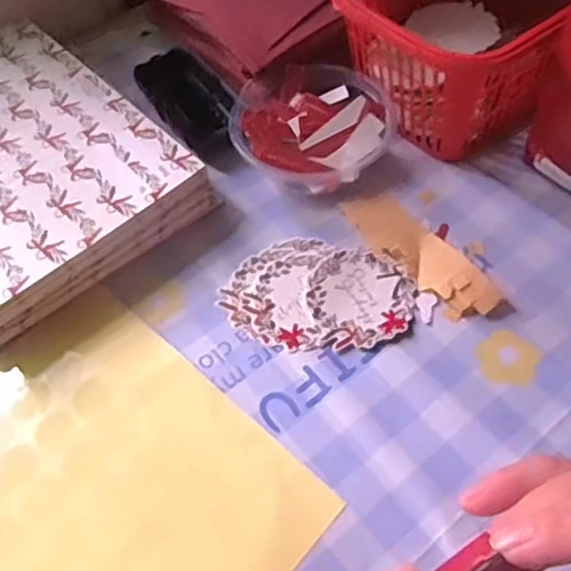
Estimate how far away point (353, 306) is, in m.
0.418
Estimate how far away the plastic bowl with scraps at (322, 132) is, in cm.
48.3
